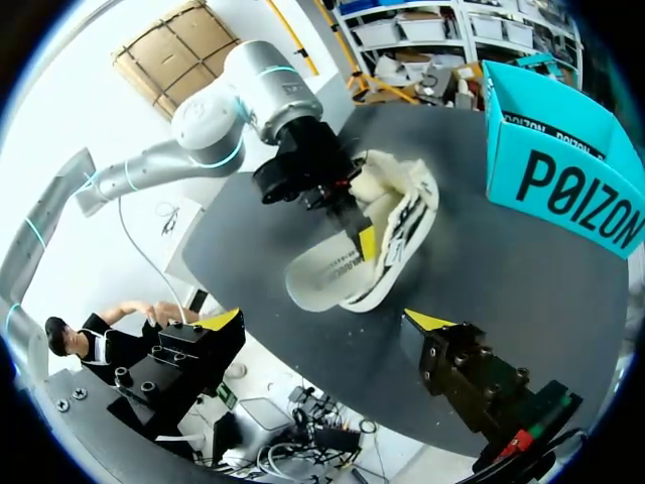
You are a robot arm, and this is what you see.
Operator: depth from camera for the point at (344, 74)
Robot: 177.3 centimetres
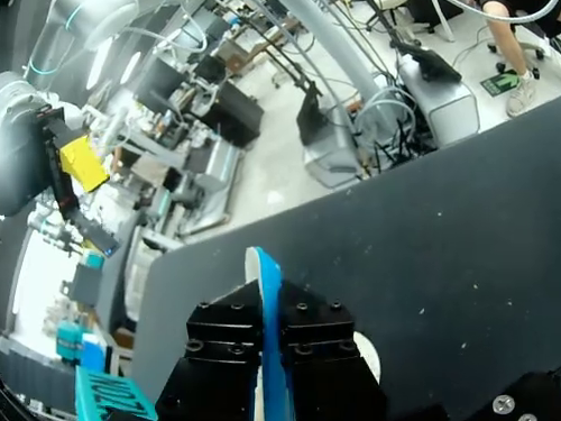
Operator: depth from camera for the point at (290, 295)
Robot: 9.8 centimetres
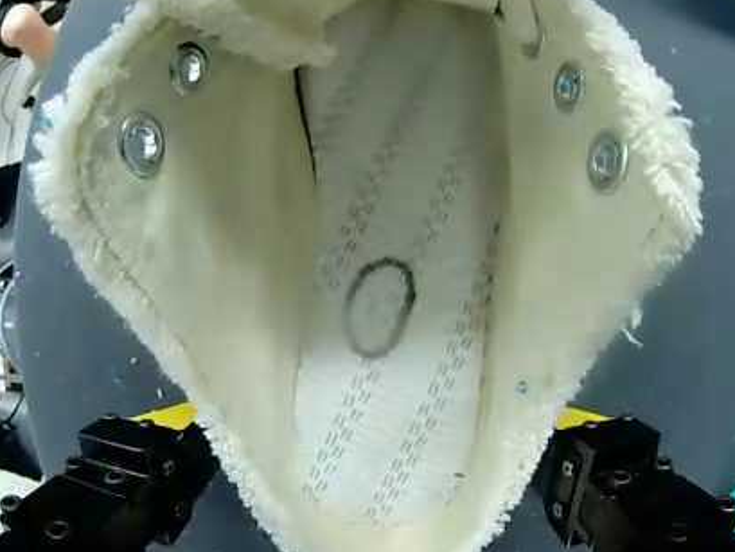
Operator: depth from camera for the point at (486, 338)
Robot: 12.1 centimetres
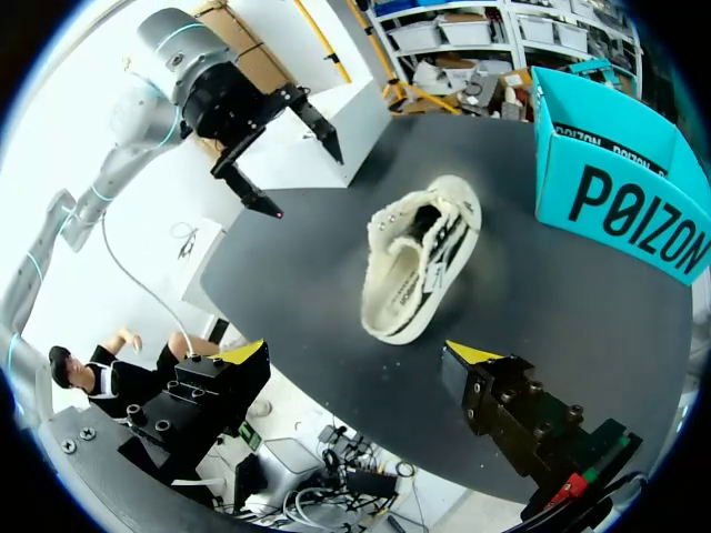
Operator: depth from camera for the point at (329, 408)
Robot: 28.4 centimetres
